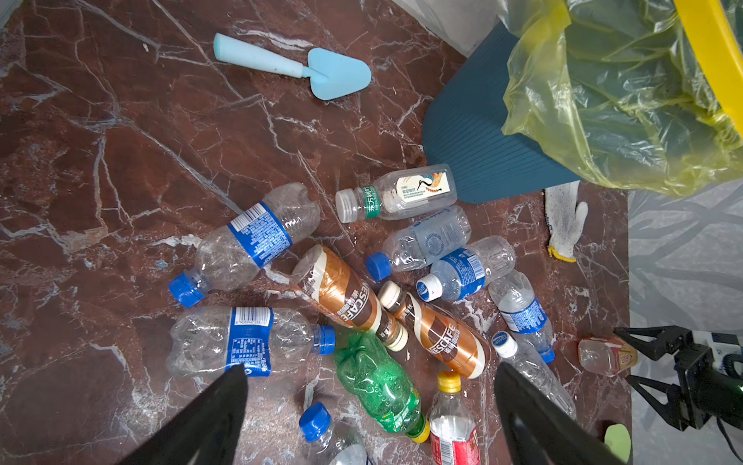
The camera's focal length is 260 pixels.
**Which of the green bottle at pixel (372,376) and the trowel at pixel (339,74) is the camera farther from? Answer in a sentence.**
Comparing how far the green bottle at pixel (372,376) and the trowel at pixel (339,74) are from the camera, the farther is the trowel.

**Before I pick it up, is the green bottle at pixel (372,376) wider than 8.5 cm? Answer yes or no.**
no

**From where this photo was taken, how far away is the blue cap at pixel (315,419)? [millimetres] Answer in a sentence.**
The blue cap at pixel (315,419) appears at a camera distance of 270 mm.

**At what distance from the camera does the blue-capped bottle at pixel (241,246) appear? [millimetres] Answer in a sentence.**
The z-distance from the camera to the blue-capped bottle at pixel (241,246) is 253 mm.

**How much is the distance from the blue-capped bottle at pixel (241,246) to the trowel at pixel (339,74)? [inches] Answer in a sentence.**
As the crow flies, the blue-capped bottle at pixel (241,246) to the trowel at pixel (339,74) is 10.5 in.

